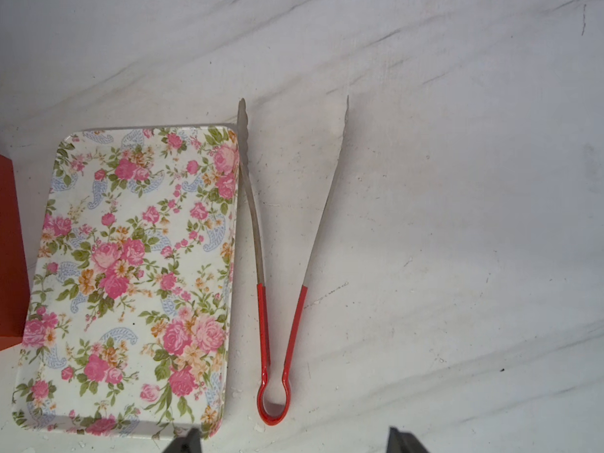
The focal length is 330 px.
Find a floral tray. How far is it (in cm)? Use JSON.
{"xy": [126, 331], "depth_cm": 33.9}
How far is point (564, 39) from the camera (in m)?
0.355
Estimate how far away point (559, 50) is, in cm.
35.3
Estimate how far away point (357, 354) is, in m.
0.314
